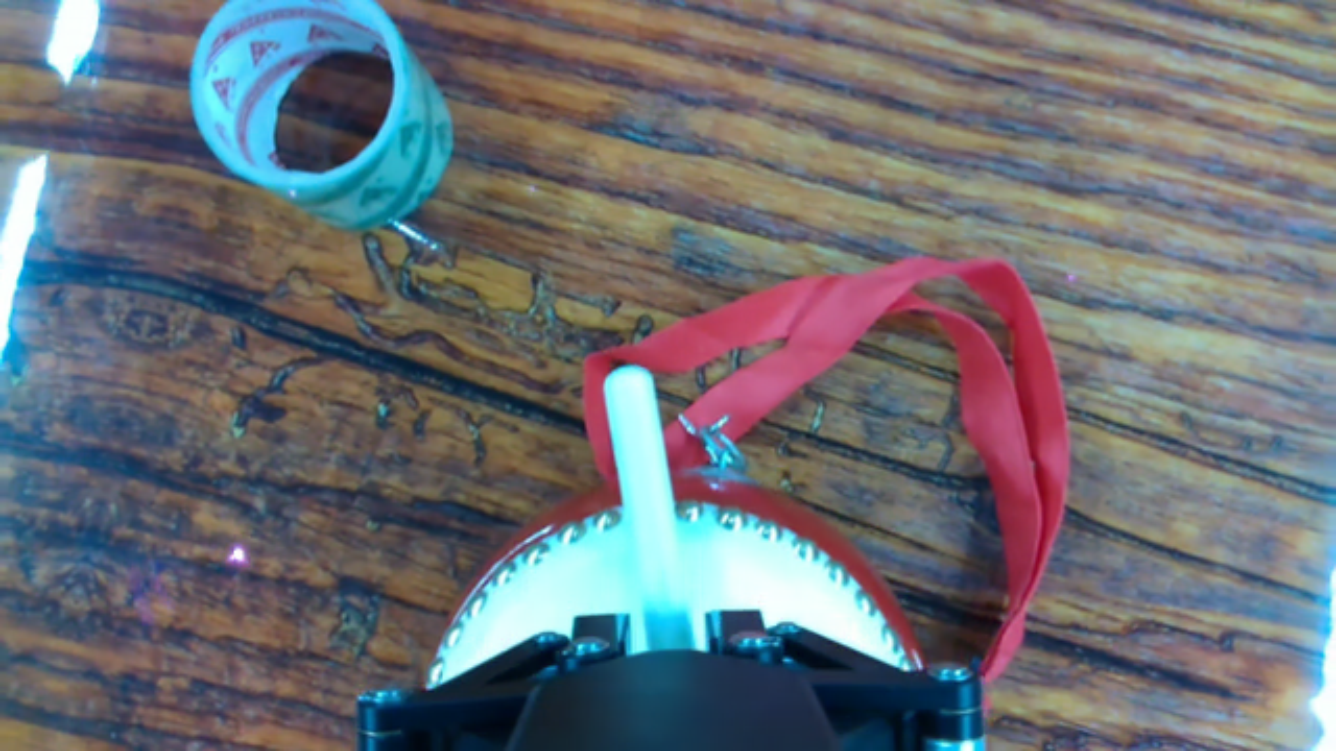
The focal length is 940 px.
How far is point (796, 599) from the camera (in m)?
0.299
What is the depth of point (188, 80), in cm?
43.5
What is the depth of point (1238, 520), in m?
0.402
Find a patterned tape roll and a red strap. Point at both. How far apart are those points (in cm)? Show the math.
Patterned tape roll: at (266, 38), depth ≈ 39.6 cm
Red strap: at (819, 311), depth ≈ 40.2 cm
Offset in the image plane ≈ 25.9 cm
Depth offset = 40.2 - 39.6 = 0.6 cm
Distance = √(offset in the image plane² + depth offset²) = √(25.9² + 0.6²) = 25.9 cm
